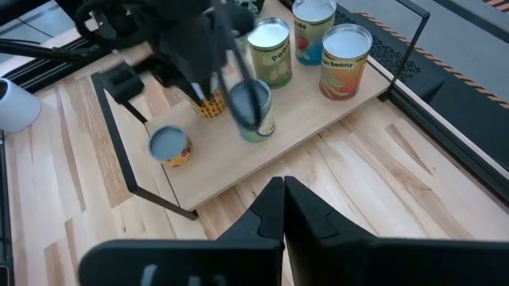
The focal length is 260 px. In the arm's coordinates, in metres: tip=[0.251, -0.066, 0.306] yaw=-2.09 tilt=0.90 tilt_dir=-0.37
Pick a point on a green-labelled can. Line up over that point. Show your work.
Green-labelled can: at (253, 135)
Where the gripper would land: (305, 263)
Error right in the picture ≈ -0.063 m
Error up in the picture ≈ 0.181 m
Picture right, in the arm's axes = (cos(yaw), sin(yaw)) = (cos(-2.09), sin(-2.09)) = (-0.496, -0.868)
Picture up, in the arm's axes = (-sin(yaw), cos(yaw)) = (0.868, -0.496)
Move = error right × picture right + error up × picture up = -0.063 × (-0.496, -0.868) + 0.181 × (0.868, -0.496) = (0.188, -0.035) m
New position = tip + move = (0.251, -0.066) + (0.188, -0.035) = (0.439, -0.101) m
Length of the move = √(0.188² + (-0.035)²) = 0.191 m
Lined up before the move (within 0.02 m)? 0.191 ≥ 0.02, so no
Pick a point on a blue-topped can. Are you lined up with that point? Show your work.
Blue-topped can: at (319, 14)
Where the gripper would land: (305, 263)
Error right in the picture ≈ 0.057 m
Error up in the picture ≈ 0.337 m
Picture right, in the arm's axes = (cos(yaw), sin(yaw)) = (cos(-2.09), sin(-2.09)) = (-0.496, -0.868)
Picture up, in the arm's axes = (-sin(yaw), cos(yaw)) = (0.868, -0.496)
Move = error right × picture right + error up × picture up = 0.057 × (-0.496, -0.868) + 0.337 × (0.868, -0.496) = (0.264, -0.217) m
New position = tip + move = (0.251, -0.066) + (0.264, -0.217) = (0.515, -0.283) m
Length of the move = √(0.264² + (-0.217)²) = 0.342 m
Lined up (within 0.02 m)? 0.342 ≥ 0.02, so no
